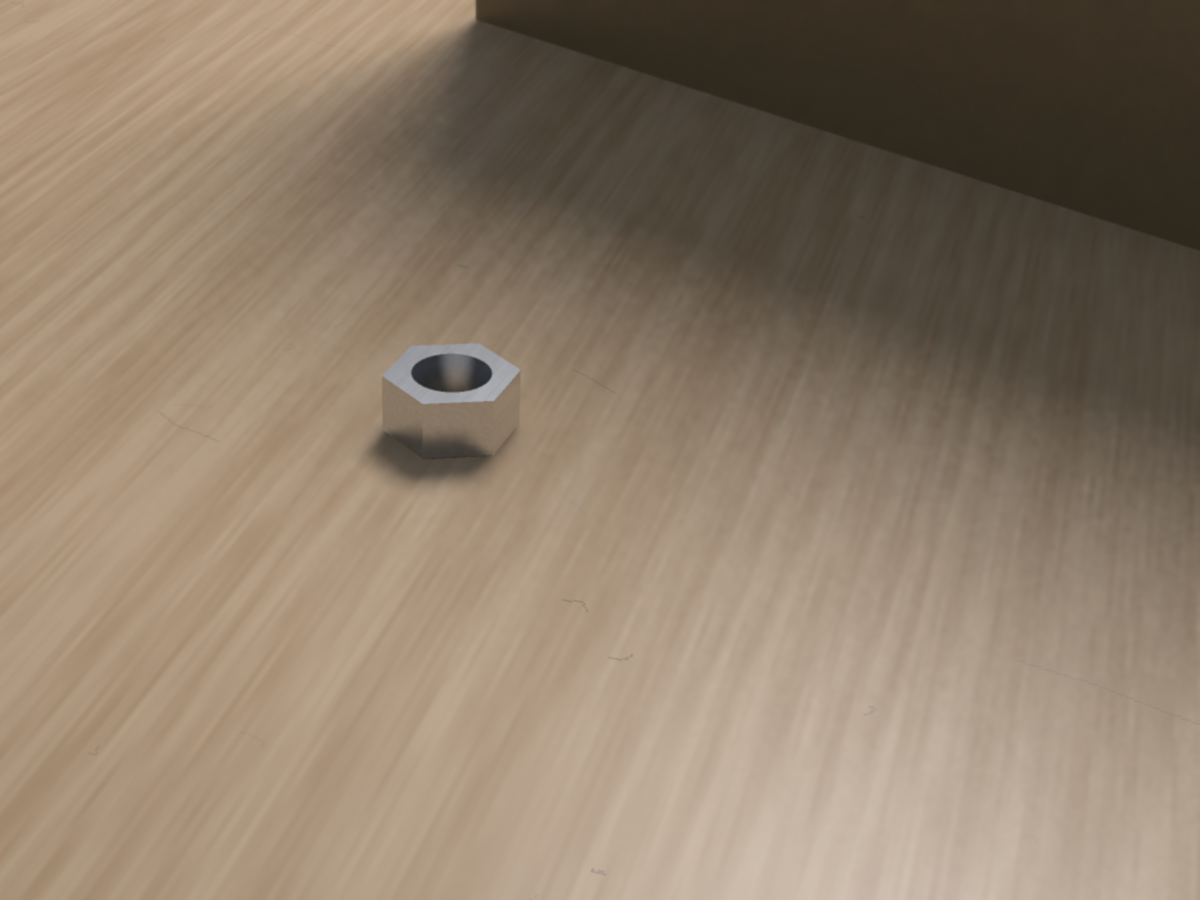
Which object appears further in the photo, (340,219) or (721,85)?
(721,85)

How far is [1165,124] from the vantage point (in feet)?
1.278

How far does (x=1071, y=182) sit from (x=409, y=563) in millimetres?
187

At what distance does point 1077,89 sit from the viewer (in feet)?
1.308

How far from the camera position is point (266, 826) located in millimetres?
238

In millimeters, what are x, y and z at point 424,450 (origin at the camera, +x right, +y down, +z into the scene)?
(-28, 0, 311)

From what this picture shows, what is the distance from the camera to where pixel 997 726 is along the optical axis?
0.261m

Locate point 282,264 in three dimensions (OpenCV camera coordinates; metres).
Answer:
(-0.059, -0.035, 0.371)

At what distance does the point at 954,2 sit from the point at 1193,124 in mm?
56

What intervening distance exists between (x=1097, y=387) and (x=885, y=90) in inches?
4.33

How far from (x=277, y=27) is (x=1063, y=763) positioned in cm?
30.3

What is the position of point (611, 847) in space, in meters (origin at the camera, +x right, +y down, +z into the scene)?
(0.001, 0.048, 0.238)

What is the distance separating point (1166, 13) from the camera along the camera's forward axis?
0.381 meters

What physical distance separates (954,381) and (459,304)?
9.0 cm

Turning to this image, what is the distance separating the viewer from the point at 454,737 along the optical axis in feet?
0.834

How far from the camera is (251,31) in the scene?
0.480 meters

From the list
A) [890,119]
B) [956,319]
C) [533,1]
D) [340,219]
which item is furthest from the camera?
[533,1]

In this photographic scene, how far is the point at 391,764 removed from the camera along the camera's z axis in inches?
9.80

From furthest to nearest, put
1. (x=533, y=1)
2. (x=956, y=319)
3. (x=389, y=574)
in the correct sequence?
(x=533, y=1) > (x=956, y=319) > (x=389, y=574)

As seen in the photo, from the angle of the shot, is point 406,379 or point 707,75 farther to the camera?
point 707,75

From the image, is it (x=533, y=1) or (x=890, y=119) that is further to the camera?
(x=533, y=1)

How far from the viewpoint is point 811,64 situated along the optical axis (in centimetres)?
43.7
